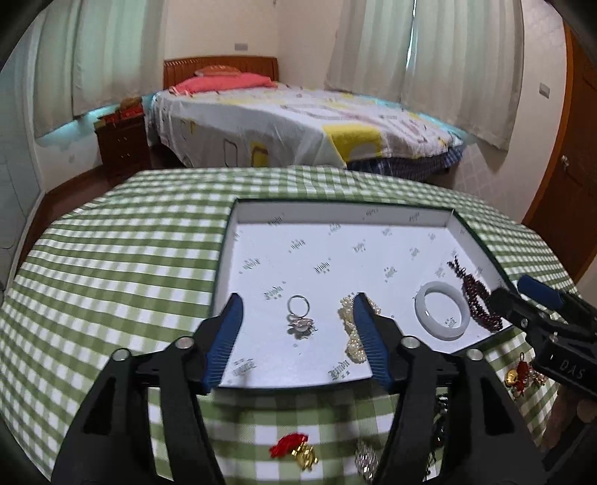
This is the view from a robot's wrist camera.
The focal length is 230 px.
(1) depth from camera for the spot at pixel (341, 372)
I need it in inches. A rough figure will do. Leave out the unit.
Solution: 6
(2) depth from camera for the spot at pixel (103, 196)
I need it in inches. A rough figure will do. Leave out the unit.
Solution: 13
(3) depth from camera for the spot at pixel (294, 238)
I need it in inches. A rough figure will do. Leave out the unit.
Solution: 11
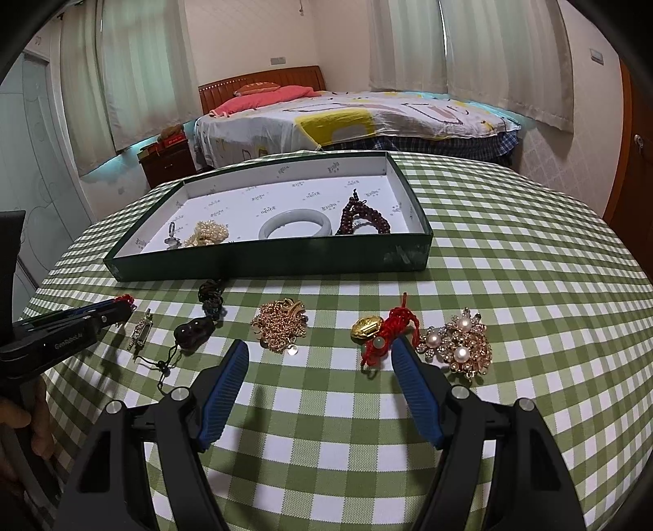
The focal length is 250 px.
(4) depth from camera for the spot at pixel (420, 342)
I need it in inches. A rough figure will do. Leave out the unit.
Solution: 5
(5) depth from camera for the spot at pixel (203, 103)
I need it in inches. A rough figure will do. Leave out the unit.
Solution: 69
(6) depth from camera for the spot at pixel (276, 445)
I need it in inches. A rough figure will do. Leave out the unit.
Solution: 4
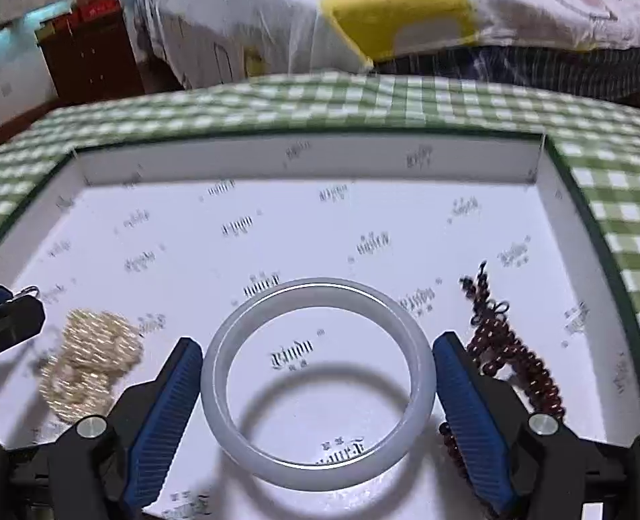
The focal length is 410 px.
(7) depth from camera for the spot at pixel (311, 228)
I need it in inches. A rough figure will do. Leave out the unit.
Solution: 9
(8) depth from camera for the spot at pixel (183, 488)
I need it in inches. A rough figure will do. Leave out the unit.
Solution: 5
(9) depth from camera for the spot at pixel (221, 179)
I need it in inches. A rough figure will do. Leave out the unit.
Solution: 10
